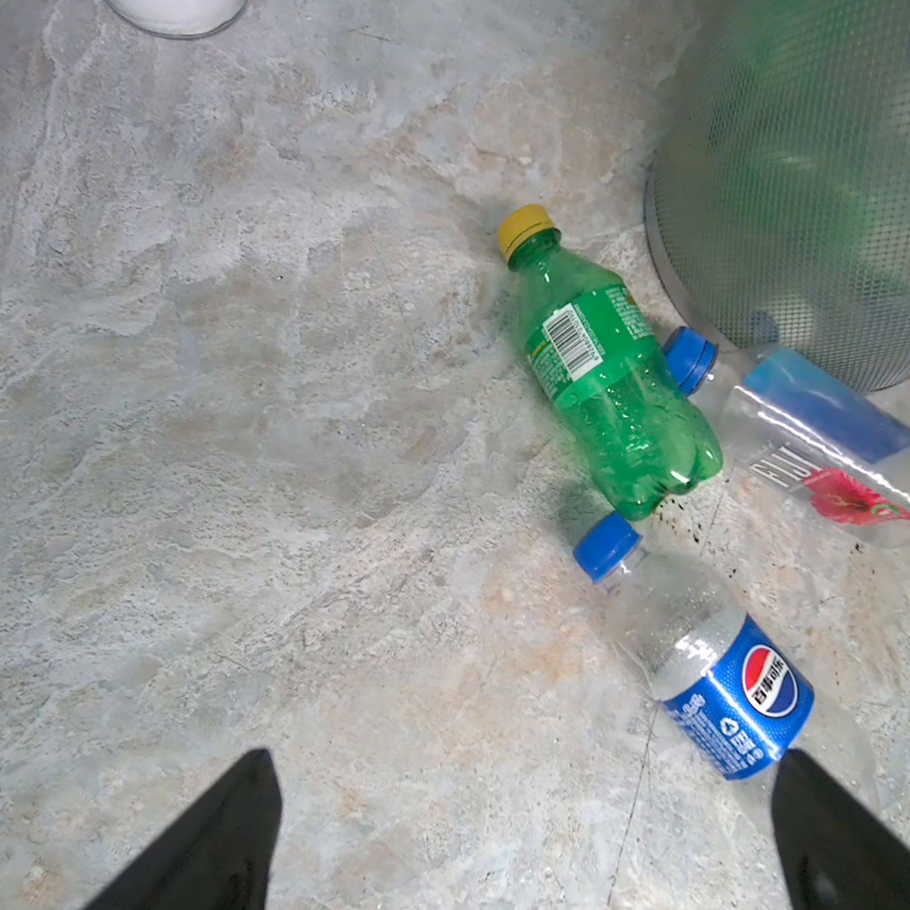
If this shot were printed on clear film and looked at from the front, would the blue-labelled bottle at 799,430 appear on the left or right of the green bottle at 640,430? Answer: right
Taking x as the pixel column, increasing rightward, which object would argmax over x return: the blue-labelled bottle at 799,430 or the green bottle at 640,430? Answer: the blue-labelled bottle
In the camera view, which side of the blue cap at 611,540, left or right, faces toward the gripper? Answer: left
Sideways bump of the blue cap at 611,540 with the gripper: trailing edge is left or right, camera view? Answer: left
